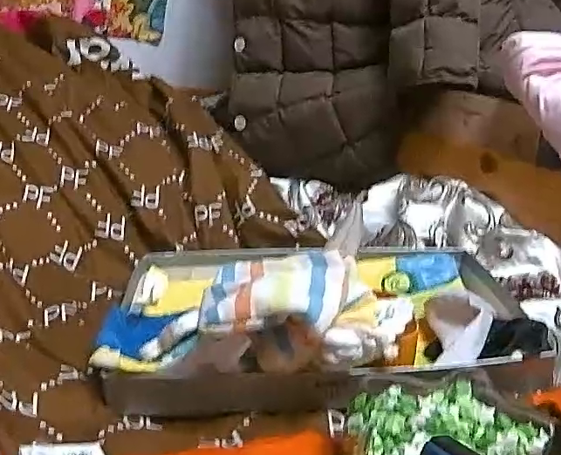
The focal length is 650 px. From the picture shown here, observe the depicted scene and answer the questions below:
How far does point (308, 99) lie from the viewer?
100.3 centimetres

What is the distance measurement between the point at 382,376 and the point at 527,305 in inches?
9.24

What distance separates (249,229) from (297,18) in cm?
42.9

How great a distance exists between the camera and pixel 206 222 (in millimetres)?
769

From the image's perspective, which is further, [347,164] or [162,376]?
[347,164]

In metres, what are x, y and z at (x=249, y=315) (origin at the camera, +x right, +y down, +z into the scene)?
(-0.021, 0.059, 0.437)

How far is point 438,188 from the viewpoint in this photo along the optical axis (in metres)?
0.81

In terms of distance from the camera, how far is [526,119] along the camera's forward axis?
2.714 ft

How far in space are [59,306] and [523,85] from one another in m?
0.59

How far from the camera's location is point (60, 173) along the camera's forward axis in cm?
72.5

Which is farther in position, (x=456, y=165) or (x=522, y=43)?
(x=456, y=165)

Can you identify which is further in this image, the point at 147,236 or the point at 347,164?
the point at 347,164

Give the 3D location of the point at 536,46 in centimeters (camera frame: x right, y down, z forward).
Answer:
(32.0, -22.7, 74.9)

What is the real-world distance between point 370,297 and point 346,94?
1.795 feet

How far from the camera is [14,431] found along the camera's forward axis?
15.82 inches

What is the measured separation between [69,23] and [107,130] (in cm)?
29.2

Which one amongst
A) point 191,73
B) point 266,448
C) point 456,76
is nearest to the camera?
point 266,448

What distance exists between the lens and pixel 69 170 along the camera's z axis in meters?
0.73

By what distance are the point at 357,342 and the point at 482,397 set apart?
0.10 metres

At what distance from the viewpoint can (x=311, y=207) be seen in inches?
37.21

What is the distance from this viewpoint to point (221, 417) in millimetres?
480

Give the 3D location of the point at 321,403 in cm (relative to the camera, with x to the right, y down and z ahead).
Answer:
(3.2, 13.2, 48.4)

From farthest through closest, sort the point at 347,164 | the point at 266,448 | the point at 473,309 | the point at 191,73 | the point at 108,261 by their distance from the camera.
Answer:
the point at 191,73, the point at 347,164, the point at 108,261, the point at 473,309, the point at 266,448
